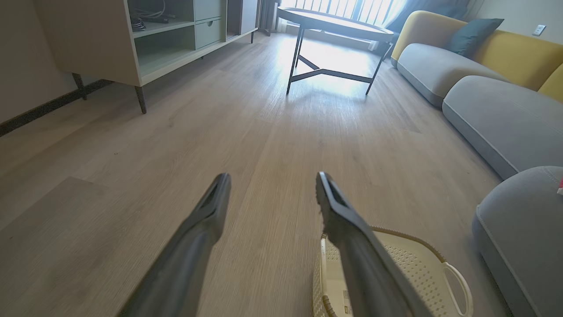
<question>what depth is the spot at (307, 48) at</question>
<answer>About 105.5 inches.</answer>
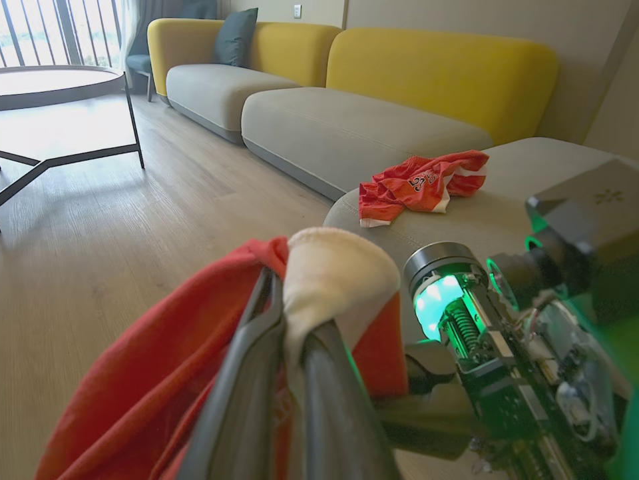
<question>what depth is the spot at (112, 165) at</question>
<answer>About 61.9 inches.</answer>
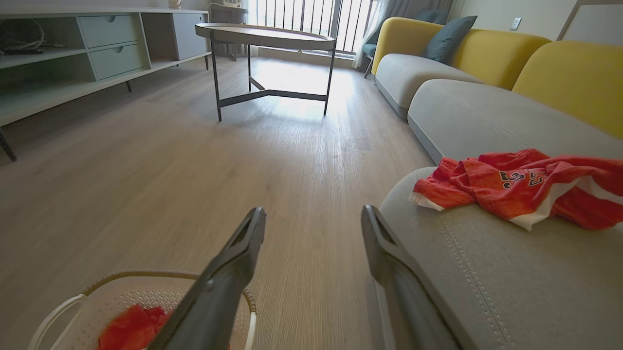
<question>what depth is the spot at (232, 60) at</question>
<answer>About 113.3 inches.</answer>
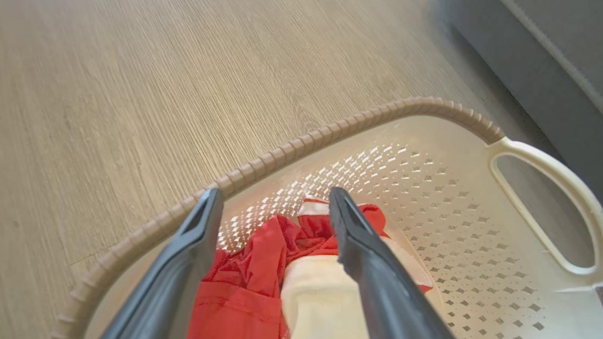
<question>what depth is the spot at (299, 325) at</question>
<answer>About 7.9 inches.</answer>
